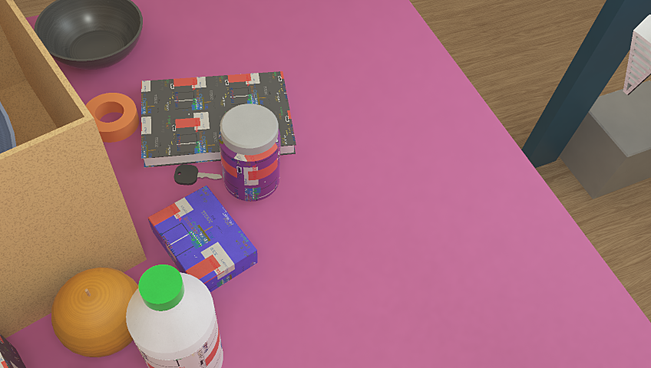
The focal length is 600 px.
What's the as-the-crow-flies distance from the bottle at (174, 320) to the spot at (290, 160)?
Straight line: 0.29 metres.
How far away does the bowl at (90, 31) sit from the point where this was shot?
0.78 metres.
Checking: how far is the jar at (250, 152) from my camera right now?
The jar at (250, 152) sits about 0.58 metres away.
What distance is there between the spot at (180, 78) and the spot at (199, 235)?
~0.23 metres
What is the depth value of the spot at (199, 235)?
It's 0.59 metres away.
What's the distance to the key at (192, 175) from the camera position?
It's 0.66 metres away.
